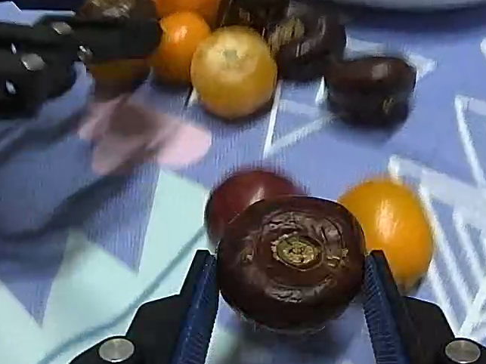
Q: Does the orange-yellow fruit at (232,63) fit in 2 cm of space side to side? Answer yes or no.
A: No.
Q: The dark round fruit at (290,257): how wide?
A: Approximately 3.8 cm.
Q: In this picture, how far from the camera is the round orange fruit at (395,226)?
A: Approximately 14.9 cm.
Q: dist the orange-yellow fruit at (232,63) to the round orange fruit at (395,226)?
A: Approximately 10.9 cm.
